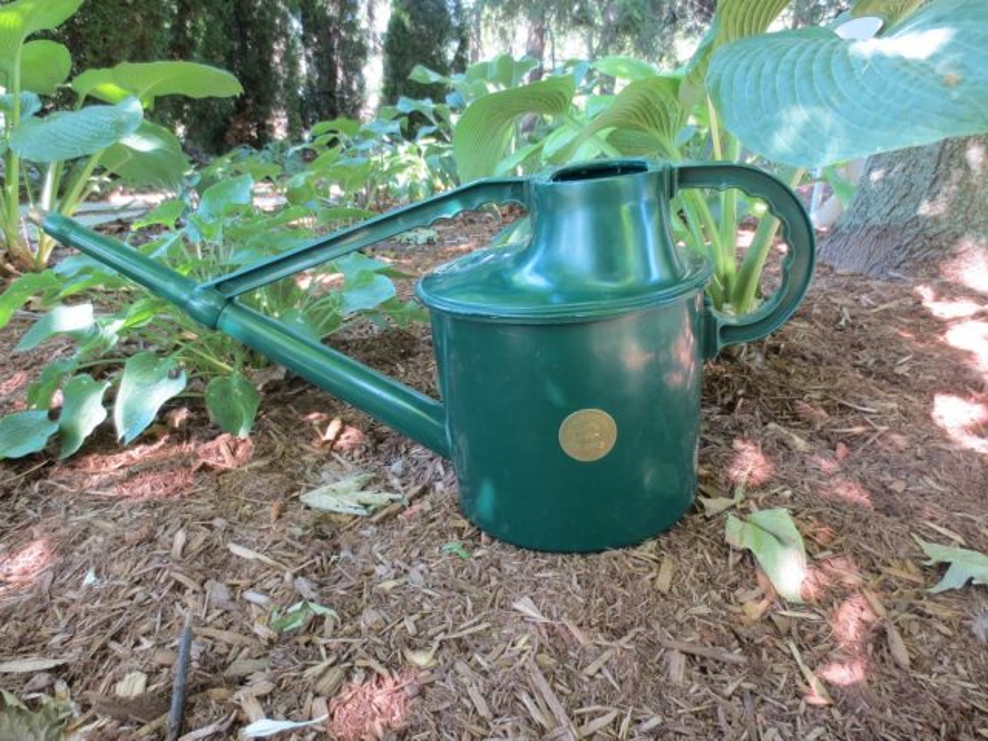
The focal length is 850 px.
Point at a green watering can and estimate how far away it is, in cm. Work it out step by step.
Location: (533, 345)
Edge pixels: (45, 227), (768, 332)
Size in pixels = sqrt((768 - 45)^2 + (332 - 227)^2) = 731 px
True size ≈ 47.6 cm
Distance from the camera = focal length * true size / size in pixels = 850 * 47.6 / 731 = 55.3 cm
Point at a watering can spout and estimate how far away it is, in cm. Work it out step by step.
Location: (287, 340)
Edge pixels: (42, 224), (445, 409)
Size in pixels = sqrt((445 - 42)^2 + (409 - 224)^2) = 443 px
True size ≈ 33.3 cm
Distance from the camera = focal length * true size / size in pixels = 850 * 33.3 / 443 = 63.9 cm
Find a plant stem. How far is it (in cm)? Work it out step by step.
Location: (758, 257)
Edge pixels: (735, 311), (798, 167)
Size in pixels = sqrt((798 - 735)^2 + (311 - 167)^2) = 157 px
True size ≈ 14.4 cm
Distance from the camera = focal length * true size / size in pixels = 850 * 14.4 / 157 = 78.0 cm
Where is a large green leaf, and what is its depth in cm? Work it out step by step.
Location: (156, 81)
Edge pixels: (73, 82), (236, 81)
Size in pixels = sqrt((236 - 73)^2 + (82 - 81)^2) = 163 px
True size ≈ 20.1 cm
Distance from the camera = focal length * true size / size in pixels = 850 * 20.1 / 163 = 104.8 cm
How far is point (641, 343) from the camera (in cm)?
53.2
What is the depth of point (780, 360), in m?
0.799
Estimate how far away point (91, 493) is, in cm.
69.9
